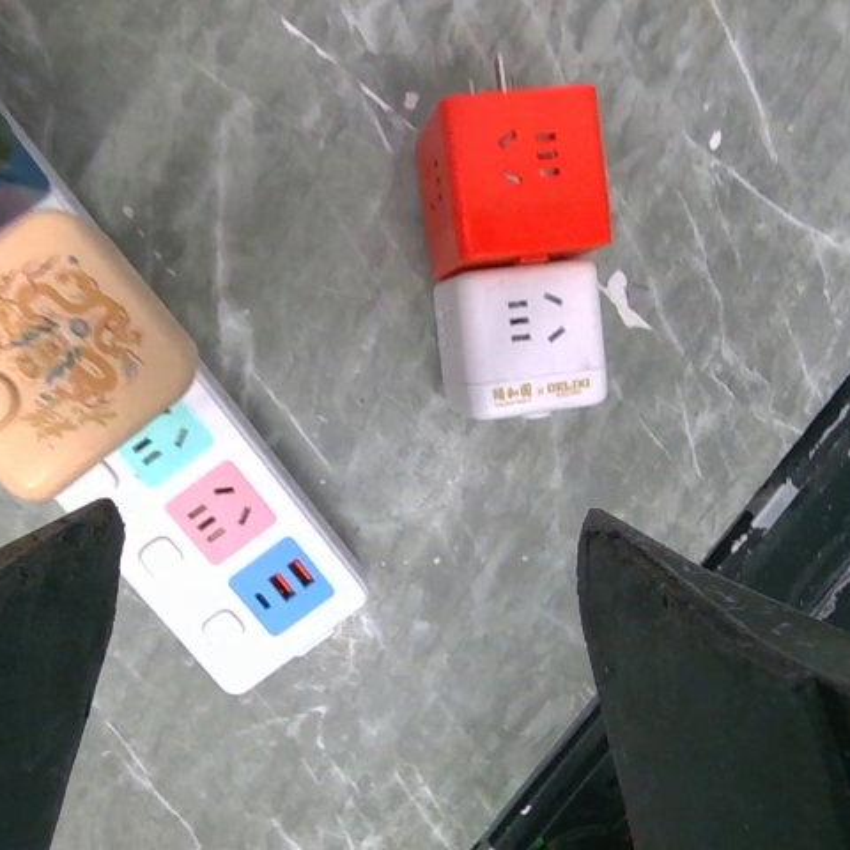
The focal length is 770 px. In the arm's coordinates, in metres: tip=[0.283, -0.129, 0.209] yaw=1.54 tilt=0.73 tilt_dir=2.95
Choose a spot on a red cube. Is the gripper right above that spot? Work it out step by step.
Red cube: pixel (516, 177)
Going straight down, the gripper lands at: (307, 395)
Gap right in the image ~ 0.073 m
Gap up in the image ~ 0.086 m
Image right, in the arm's axes = (cos(yaw), sin(yaw)) = (cos(1.54), sin(1.54)) = (0.031, 1.000)
Image up, in the arm's axes = (-sin(yaw), cos(yaw)) = (-1.000, 0.031)
Move = gap right * image right + gap up * image up = 0.073 * (0.031, 1.000) + 0.086 * (-1.000, 0.031) = (-0.084, 0.076) m
New position = tip + move = (0.283, -0.129) + (-0.084, 0.076) = (0.199, -0.053) m
Distance to move = sqrt((-0.084)**2 + 0.076**2) = 0.113 m
Lined up (within 0.02 m)? 0.113 >= 0.02, so no
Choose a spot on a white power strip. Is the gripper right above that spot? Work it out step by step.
White power strip: pixel (241, 574)
Going straight down, the gripper lands at: (307, 395)
Gap right in the image ~ -0.030 m
Gap up in the image ~ -0.073 m
Image right, in the arm's axes = (cos(yaw), sin(yaw)) = (cos(1.54), sin(1.54)) = (0.031, 1.000)
Image up, in the arm's axes = (-sin(yaw), cos(yaw)) = (-1.000, 0.031)
Move = gap right * image right + gap up * image up = -0.030 * (0.031, 1.000) + (-0.073) * (-1.000, 0.031) = (0.072, -0.032) m
New position = tip + move = (0.283, -0.129) + (0.072, -0.032) = (0.355, -0.161) m
Distance to move = sqrt(0.072**2 + (-0.032)**2) = 0.079 m
Lined up (within 0.02 m)? 0.079 >= 0.02, so no
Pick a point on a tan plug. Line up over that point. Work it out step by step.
Tan plug: pixel (39, 355)
Going straight down, the gripper lands at: (307, 395)
Gap right in the image ~ -0.070 m
Gap up in the image ~ 0.029 m
Image right, in the arm's axes = (cos(yaw), sin(yaw)) = (cos(1.54), sin(1.54)) = (0.031, 1.000)
Image up, in the arm's axes = (-sin(yaw), cos(yaw)) = (-1.000, 0.031)
Move = gap right * image right + gap up * image up = -0.070 * (0.031, 1.000) + 0.029 * (-1.000, 0.031) = (-0.031, -0.069) m
New position = tip + move = (0.283, -0.129) + (-0.031, -0.069) = (0.252, -0.198) m
Distance to move = sqrt((-0.031)**2 + (-0.069)**2) = 0.076 m
Lined up before moving (within 0.02 m)? 0.076 >= 0.02, so no
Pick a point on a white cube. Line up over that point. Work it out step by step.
White cube: pixel (519, 339)
Going straight down, the gripper lands at: (307, 395)
Gap right in the image ~ 0.079 m
Gap up in the image ~ 0.028 m
Image right, in the arm's axes = (cos(yaw), sin(yaw)) = (cos(1.54), sin(1.54)) = (0.031, 1.000)
Image up, in the arm's axes = (-sin(yaw), cos(yaw)) = (-1.000, 0.031)
Move = gap right * image right + gap up * image up = 0.079 * (0.031, 1.000) + 0.028 * (-1.000, 0.031) = (-0.026, 0.080) m
New position = tip + move = (0.283, -0.129) + (-0.026, 0.080) = (0.257, -0.049) m
Distance to move = sqrt((-0.026)**2 + 0.080**2) = 0.084 m
Lined up before moving (within 0.02 m)? 0.084 >= 0.02, so no
